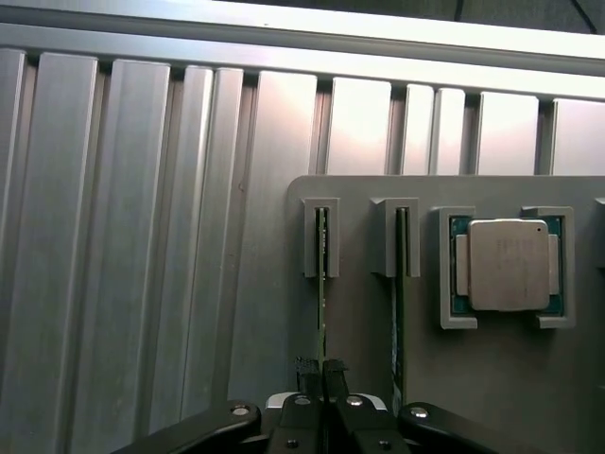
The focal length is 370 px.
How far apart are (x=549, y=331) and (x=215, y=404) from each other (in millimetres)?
176

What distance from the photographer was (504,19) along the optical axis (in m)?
1.131

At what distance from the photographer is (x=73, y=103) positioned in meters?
0.198

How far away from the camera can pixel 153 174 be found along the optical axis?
0.647ft

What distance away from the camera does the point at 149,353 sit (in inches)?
7.59

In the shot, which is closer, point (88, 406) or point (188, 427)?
point (188, 427)

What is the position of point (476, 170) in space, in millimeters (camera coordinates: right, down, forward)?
(94, -32, 198)

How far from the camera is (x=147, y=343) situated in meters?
0.193

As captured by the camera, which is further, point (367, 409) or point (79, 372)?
point (79, 372)

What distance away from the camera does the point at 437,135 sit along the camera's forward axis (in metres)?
0.199

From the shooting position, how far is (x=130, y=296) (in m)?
0.194

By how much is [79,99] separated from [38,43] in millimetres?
39

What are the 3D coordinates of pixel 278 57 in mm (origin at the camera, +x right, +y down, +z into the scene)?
(-13, -94, 201)

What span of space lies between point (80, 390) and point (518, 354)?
0.743 ft

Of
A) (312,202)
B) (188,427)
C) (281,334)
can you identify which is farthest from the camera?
(281,334)

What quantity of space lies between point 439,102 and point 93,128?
0.187 metres

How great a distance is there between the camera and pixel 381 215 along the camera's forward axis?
0.179 metres

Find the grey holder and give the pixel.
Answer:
(492,379)

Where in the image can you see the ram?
(323, 284)
